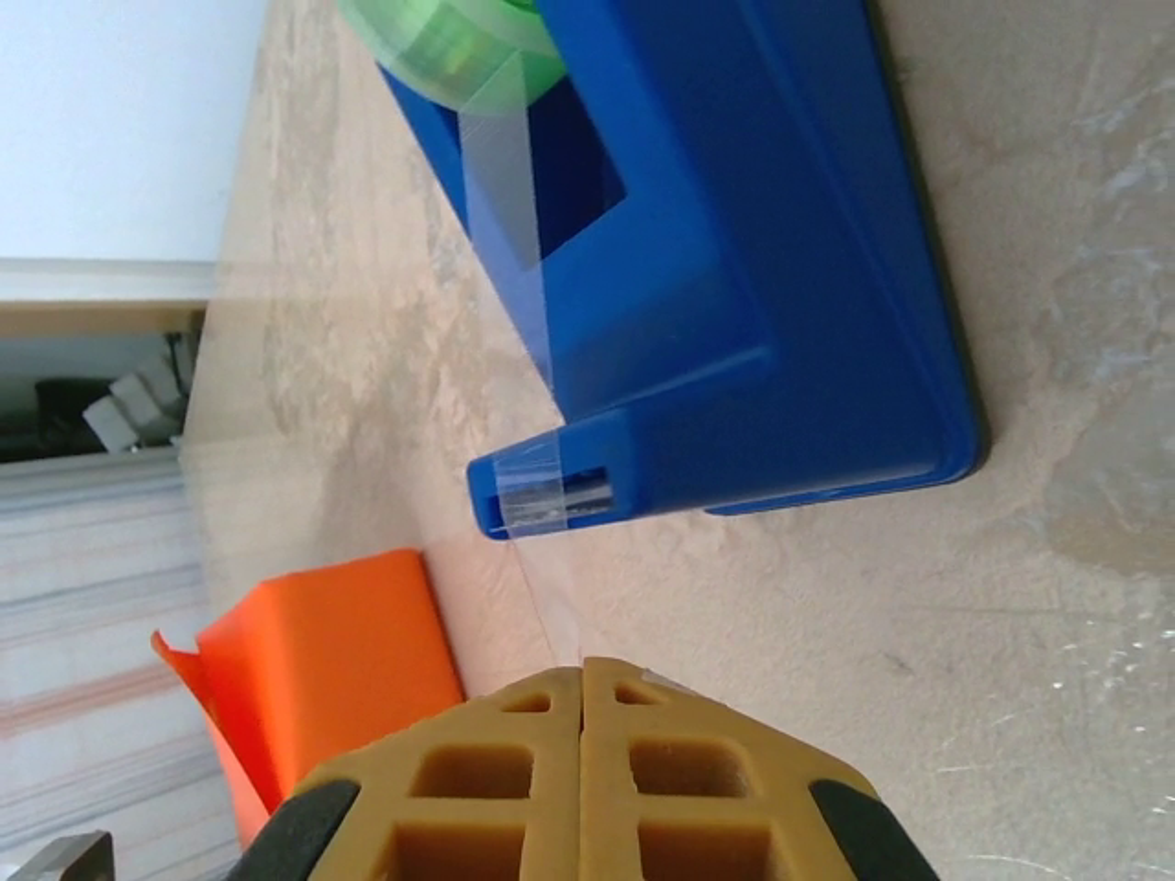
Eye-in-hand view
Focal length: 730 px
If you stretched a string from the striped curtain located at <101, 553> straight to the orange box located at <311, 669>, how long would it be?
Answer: 72.0 centimetres
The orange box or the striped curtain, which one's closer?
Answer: the orange box
